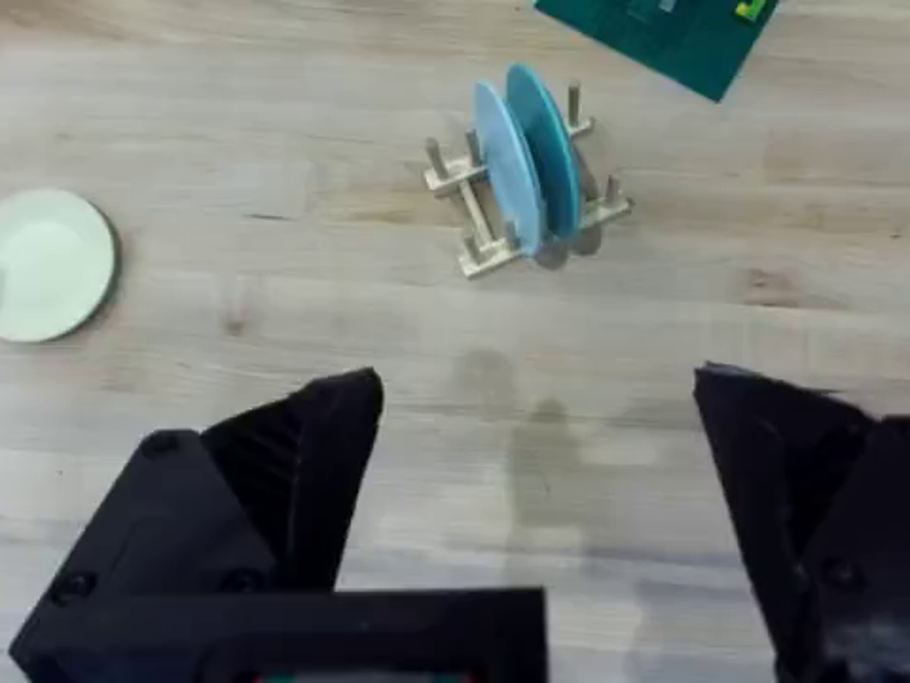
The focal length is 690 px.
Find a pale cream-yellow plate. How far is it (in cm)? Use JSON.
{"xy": [35, 266], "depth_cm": 51.1}
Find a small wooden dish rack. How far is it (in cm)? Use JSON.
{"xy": [469, 209], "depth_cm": 50.3}
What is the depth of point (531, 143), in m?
0.42
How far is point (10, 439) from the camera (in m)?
0.49
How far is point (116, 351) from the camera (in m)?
0.50
